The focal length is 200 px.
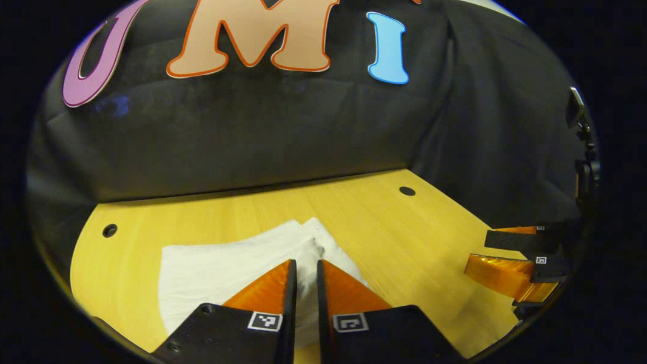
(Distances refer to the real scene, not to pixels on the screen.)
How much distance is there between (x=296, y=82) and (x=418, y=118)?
432mm

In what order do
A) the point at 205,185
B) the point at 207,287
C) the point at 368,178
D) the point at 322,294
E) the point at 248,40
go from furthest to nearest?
1. the point at 368,178
2. the point at 205,185
3. the point at 248,40
4. the point at 207,287
5. the point at 322,294

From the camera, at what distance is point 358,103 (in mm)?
446

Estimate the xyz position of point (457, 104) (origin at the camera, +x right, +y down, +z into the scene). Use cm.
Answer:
(56.9, -36.7, 61.0)

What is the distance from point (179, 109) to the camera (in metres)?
0.277

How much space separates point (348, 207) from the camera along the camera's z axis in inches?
17.24

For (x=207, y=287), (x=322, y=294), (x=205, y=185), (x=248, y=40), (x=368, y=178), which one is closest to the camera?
(x=322, y=294)

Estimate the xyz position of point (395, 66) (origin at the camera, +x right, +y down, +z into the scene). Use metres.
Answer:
(0.212, -0.372, 0.434)

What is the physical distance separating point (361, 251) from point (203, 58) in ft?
1.642

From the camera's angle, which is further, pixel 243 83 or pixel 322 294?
pixel 243 83

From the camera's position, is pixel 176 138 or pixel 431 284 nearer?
pixel 431 284

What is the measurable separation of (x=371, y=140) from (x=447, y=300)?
48.1 centimetres

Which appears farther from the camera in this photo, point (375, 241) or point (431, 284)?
point (375, 241)

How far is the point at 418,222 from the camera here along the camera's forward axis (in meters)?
0.409

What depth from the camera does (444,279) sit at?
249mm

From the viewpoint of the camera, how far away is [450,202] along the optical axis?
0.504 m

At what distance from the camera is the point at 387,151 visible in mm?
581

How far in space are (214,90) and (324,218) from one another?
14.39 inches

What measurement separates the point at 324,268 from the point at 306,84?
1.287 ft

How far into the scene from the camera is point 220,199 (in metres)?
0.398

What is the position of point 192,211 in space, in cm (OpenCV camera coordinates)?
(-27.9, 7.2, 34.3)

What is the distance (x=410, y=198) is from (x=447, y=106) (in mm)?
478

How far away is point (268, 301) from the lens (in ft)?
0.262
